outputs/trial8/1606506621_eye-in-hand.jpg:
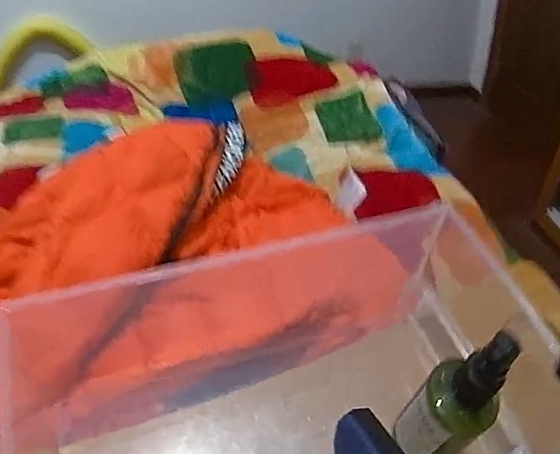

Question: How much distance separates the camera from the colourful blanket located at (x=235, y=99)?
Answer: ~84.6 centimeters

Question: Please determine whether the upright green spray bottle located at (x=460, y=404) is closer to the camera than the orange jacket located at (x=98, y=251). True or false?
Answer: true

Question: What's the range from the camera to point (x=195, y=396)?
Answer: ~24.9 centimeters

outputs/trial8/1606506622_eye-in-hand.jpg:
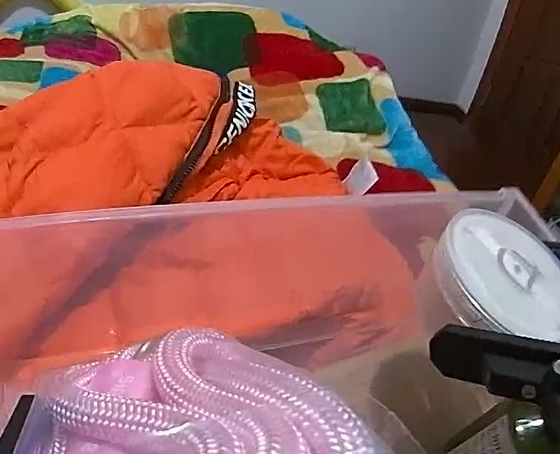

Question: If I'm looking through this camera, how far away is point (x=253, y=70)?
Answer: ~76.3 centimeters

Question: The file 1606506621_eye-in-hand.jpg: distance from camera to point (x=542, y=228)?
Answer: ~157.4 centimeters

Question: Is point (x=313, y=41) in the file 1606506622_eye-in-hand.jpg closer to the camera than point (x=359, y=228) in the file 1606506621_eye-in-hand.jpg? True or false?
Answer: false

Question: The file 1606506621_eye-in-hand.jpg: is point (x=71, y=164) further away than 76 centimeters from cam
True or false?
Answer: false

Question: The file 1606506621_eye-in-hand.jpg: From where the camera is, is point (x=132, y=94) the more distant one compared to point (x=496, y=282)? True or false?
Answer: true

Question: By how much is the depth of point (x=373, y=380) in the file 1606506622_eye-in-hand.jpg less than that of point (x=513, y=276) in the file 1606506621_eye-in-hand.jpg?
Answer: 15.2 centimeters

